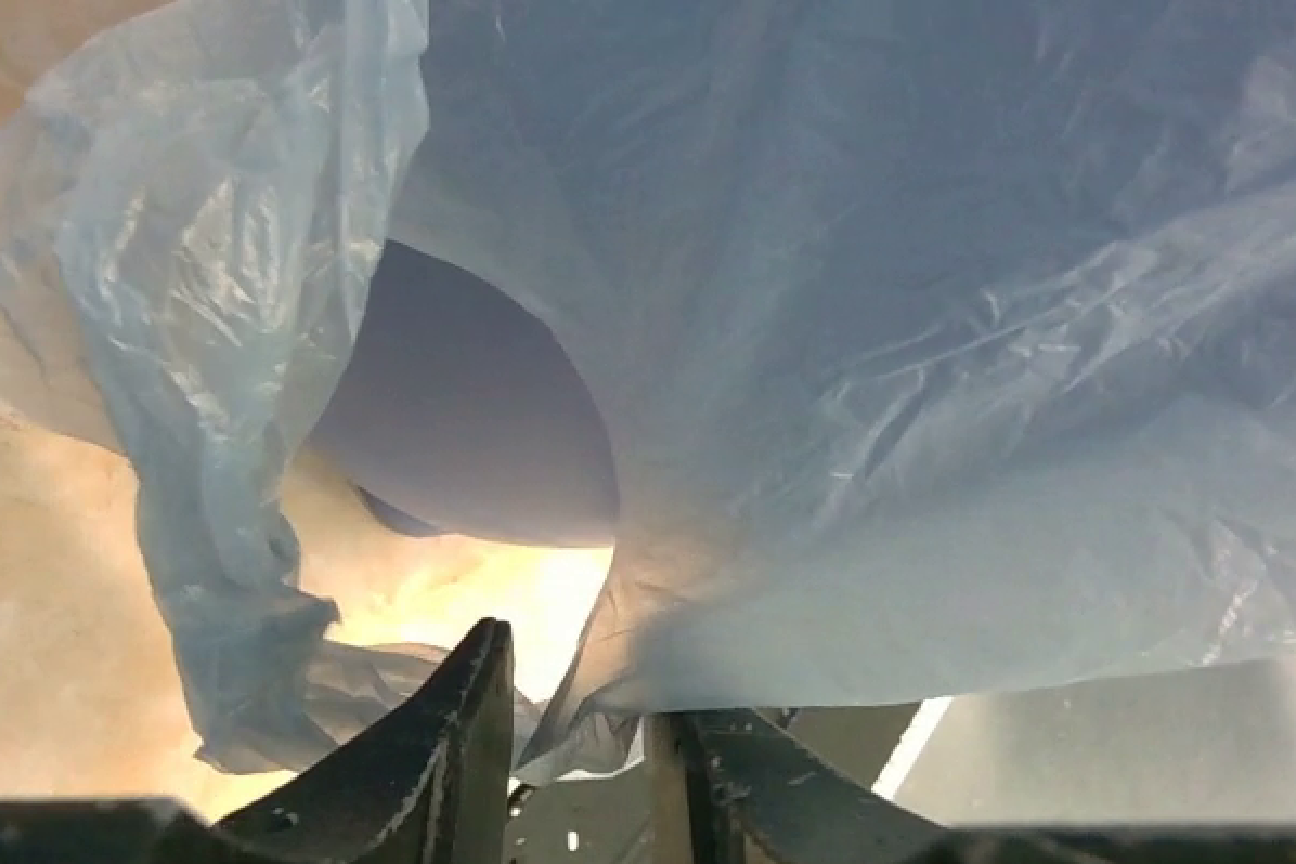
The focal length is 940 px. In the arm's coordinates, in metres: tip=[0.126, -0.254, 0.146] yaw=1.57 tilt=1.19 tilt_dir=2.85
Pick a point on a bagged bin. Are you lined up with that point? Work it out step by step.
Bagged bin: pixel (991, 271)
Going straight down, the gripper lands at: (576, 641)
Gap right in the picture ≈ -0.011 m (as if seen from straight overhead; perspective puts the point's pixel right of the landing spot)
Gap up in the picture ≈ 0.028 m
Picture right, in the arm's axes = (cos(yaw), sin(yaw)) = (cos(1.57), sin(1.57)) = (0.001, 1.000)
Picture up, in the arm's axes = (-sin(yaw), cos(yaw)) = (-1.000, 0.001)
Move = gap right × picture right + gap up × picture up = -0.011 × (0.001, 1.000) + 0.028 × (-1.000, 0.001) = (-0.028, -0.011) m
Target = tip + move = (0.126, -0.254) + (-0.028, -0.011) = (0.098, -0.265) m
Distance to move = √((-0.028)² + (-0.011)²) = 0.030 m
Lined up (within 0.02 m)? 0.030 ≥ 0.02, so no
